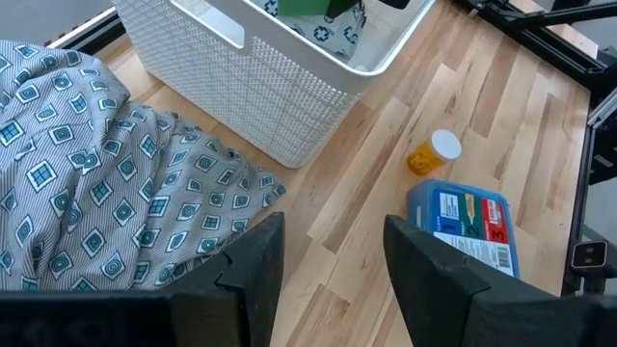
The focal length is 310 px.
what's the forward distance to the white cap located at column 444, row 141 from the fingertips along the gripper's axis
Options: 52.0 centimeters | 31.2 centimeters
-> 31.2 centimeters
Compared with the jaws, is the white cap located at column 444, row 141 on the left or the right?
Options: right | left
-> right
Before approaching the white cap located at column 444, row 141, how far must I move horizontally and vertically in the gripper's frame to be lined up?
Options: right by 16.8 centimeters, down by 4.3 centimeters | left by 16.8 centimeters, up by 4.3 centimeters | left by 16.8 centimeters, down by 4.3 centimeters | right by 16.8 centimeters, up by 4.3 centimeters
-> right by 16.8 centimeters, down by 4.3 centimeters
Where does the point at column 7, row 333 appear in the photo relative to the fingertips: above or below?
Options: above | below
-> below
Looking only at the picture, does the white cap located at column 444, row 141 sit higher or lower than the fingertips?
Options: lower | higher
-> higher
